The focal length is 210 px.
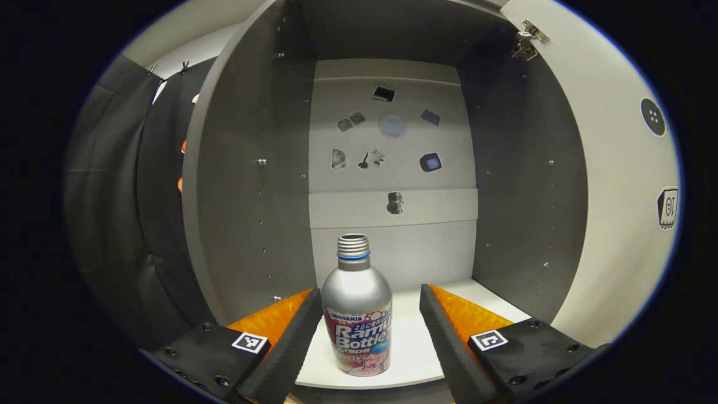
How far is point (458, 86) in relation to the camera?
388 millimetres

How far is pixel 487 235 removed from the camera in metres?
0.350

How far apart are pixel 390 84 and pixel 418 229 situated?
369 mm

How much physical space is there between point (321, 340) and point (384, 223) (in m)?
0.265

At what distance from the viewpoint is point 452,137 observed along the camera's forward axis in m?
0.394

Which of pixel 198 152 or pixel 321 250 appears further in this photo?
pixel 321 250

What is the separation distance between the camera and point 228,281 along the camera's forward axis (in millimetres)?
134

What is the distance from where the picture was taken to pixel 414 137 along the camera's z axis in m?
0.396

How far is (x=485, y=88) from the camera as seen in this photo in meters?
0.288

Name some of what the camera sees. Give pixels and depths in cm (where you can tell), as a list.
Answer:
- white cabinet door [610,174]
- grey open cabinet [248,174]: 18.2 cm

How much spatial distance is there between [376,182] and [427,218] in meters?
0.131

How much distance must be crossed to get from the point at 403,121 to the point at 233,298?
43.6 cm

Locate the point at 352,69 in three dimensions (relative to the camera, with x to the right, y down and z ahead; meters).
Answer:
(-0.021, -0.352, 0.391)

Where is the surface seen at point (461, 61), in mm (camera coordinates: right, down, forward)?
(240, -380, 336)

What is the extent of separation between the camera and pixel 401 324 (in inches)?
10.69

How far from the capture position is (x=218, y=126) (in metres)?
0.125

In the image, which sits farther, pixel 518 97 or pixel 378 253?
pixel 378 253

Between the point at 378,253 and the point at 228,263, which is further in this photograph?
the point at 378,253
